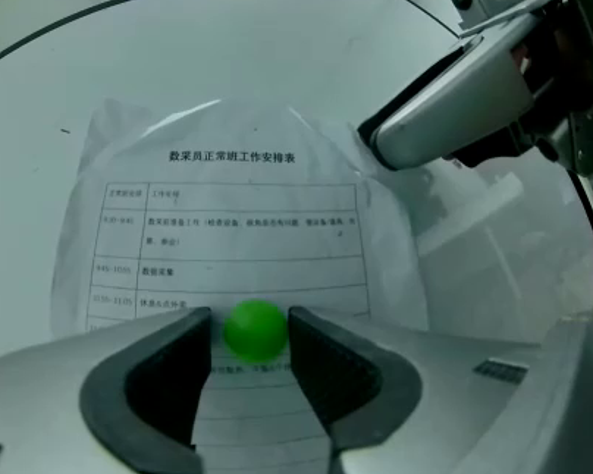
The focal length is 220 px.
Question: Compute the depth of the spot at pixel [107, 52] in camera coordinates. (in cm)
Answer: 11.7cm.

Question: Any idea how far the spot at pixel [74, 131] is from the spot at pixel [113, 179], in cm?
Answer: 6.3cm.

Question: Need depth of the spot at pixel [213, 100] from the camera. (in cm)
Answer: 13.0cm.

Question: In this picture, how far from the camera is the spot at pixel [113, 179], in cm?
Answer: 9.8cm.

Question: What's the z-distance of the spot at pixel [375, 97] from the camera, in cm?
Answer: 17.6cm.

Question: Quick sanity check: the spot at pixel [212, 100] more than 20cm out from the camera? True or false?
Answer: False.

